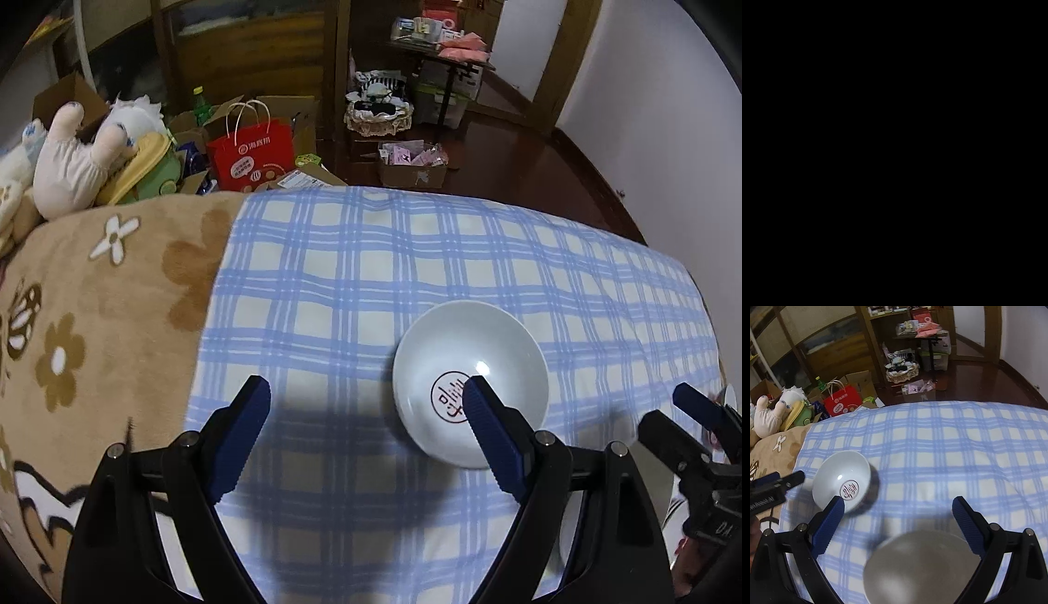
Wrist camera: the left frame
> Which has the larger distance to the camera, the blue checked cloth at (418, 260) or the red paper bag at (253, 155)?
red paper bag
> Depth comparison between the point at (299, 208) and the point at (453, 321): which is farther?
point at (299, 208)
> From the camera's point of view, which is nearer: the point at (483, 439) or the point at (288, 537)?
point at (483, 439)
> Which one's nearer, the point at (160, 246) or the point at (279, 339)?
point at (279, 339)
